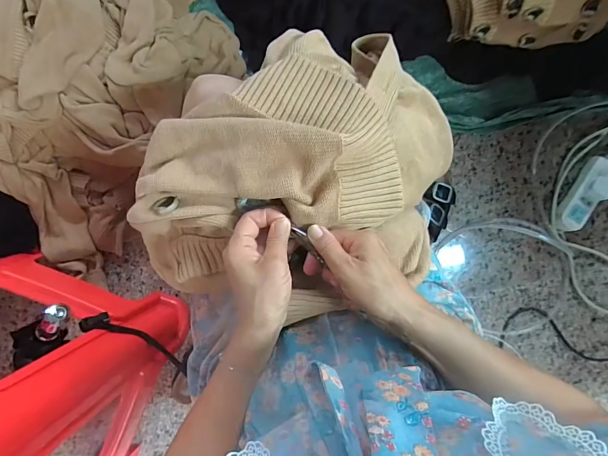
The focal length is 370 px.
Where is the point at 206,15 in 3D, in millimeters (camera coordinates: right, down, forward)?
(-208, -448, 762)

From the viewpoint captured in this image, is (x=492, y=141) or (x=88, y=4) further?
(x=492, y=141)

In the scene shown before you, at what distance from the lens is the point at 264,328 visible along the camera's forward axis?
336 millimetres

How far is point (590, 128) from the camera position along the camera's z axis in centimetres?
79.9

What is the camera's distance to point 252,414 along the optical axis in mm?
343

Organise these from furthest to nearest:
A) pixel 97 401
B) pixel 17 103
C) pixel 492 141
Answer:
pixel 492 141
pixel 17 103
pixel 97 401

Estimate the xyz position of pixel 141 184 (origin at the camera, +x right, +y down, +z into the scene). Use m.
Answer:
(-0.173, -0.046, 0.381)

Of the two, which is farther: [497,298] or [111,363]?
[497,298]

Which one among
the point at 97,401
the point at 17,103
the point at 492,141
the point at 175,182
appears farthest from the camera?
the point at 492,141

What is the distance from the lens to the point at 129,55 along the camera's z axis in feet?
2.08

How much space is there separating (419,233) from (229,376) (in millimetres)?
271

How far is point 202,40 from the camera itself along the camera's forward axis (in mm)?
755

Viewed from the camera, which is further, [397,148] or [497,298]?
[497,298]

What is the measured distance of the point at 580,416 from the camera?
312 mm

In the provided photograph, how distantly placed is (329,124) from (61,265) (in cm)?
67.4

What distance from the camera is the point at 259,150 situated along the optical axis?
1.177ft

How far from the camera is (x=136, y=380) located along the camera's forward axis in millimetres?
639

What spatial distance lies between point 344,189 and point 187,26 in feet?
1.91

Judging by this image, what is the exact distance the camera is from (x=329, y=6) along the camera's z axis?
0.67 m

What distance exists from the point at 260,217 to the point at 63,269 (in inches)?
23.56

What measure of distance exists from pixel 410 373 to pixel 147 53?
0.66 meters

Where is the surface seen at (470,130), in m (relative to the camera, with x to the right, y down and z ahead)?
(0.345, -0.202, 0.779)

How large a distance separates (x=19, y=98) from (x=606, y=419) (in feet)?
2.92
